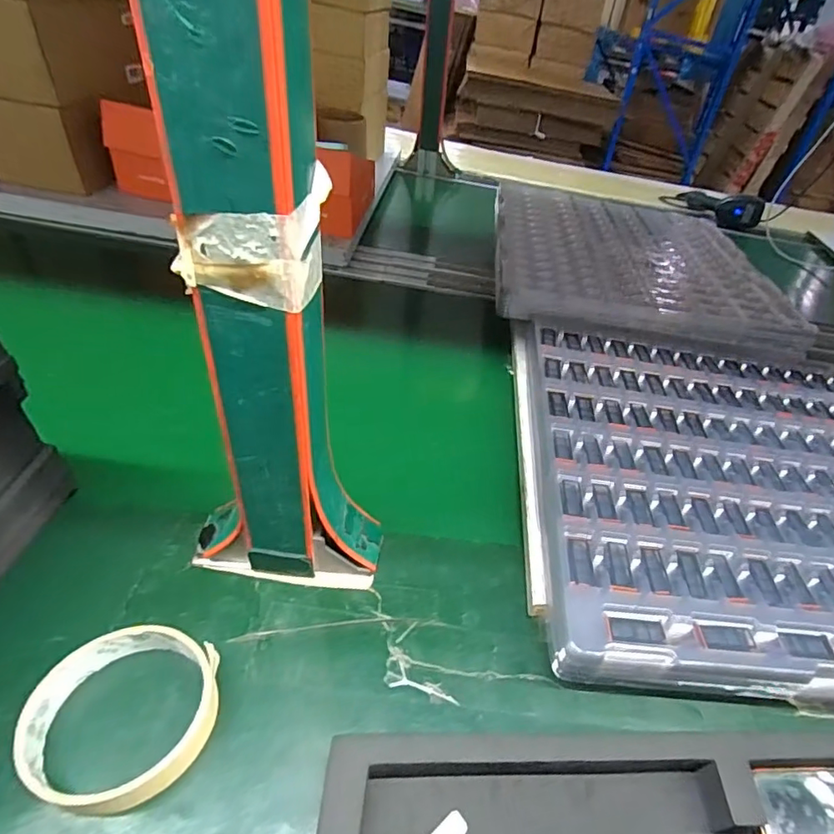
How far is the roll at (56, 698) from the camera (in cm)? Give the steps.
Edge pixels: (18, 717), (218, 716)
Physical span ≈ 10.5 cm
Span in the image = √((218 − 18)² + (717 − 716)²) = 200 px
Focal length ≈ 520 px
Depth = focal length × physical span ÷ span in the image = 520 × 10.5 ÷ 200 = 27.3 cm
